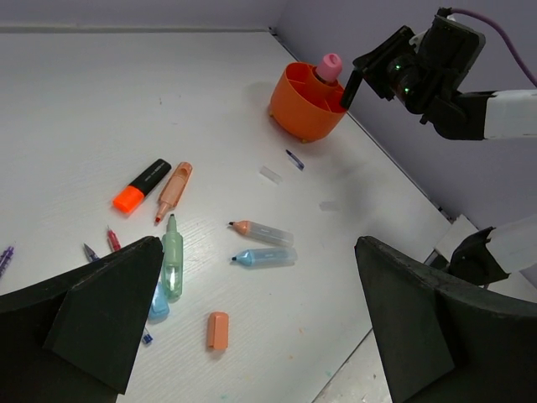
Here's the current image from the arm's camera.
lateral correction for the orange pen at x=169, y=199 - Left.
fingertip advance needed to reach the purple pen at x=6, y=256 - 8.8 cm.
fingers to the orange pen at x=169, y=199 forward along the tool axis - 20.7 cm.
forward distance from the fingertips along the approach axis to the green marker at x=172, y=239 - 14.6 cm.
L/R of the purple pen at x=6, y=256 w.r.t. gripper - Left.
